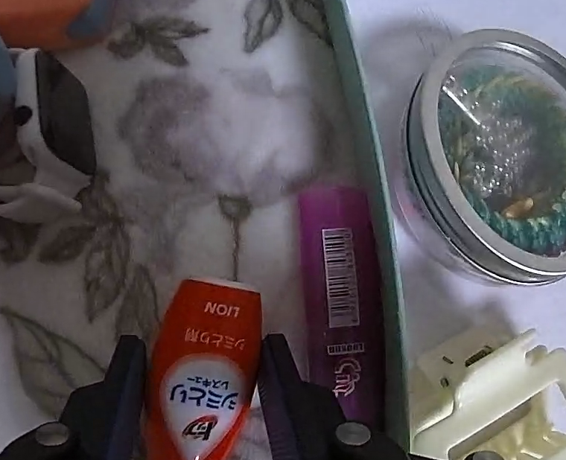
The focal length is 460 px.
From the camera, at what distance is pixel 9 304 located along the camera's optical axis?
123 mm

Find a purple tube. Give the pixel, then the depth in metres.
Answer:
(338, 292), 0.120 metres

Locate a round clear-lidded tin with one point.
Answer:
(517, 158)

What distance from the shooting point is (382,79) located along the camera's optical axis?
5.61 inches

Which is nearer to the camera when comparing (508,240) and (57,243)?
(508,240)

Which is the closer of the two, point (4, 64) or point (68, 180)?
point (4, 64)

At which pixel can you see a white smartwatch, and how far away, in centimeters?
[55,129], 11.1 centimeters

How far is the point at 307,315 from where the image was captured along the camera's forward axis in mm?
123

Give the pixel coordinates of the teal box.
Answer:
[360,121]

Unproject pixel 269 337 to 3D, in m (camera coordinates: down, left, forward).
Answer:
(0.027, 0.003, 0.112)

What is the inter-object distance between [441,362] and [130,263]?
9.3cm

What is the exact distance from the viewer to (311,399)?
0.300ft

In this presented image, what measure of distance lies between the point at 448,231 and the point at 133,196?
0.089m

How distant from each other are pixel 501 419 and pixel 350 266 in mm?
63

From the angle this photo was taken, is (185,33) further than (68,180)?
Yes

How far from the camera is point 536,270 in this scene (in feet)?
0.327

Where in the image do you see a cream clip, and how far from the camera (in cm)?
[509, 404], 10.1 cm

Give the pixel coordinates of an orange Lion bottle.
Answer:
[208, 382]

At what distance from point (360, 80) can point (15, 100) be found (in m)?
0.092

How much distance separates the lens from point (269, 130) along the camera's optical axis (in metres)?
0.138

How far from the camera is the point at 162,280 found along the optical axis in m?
0.128

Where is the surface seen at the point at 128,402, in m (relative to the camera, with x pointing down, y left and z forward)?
(0.037, 0.032, 0.089)

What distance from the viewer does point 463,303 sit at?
12.9cm
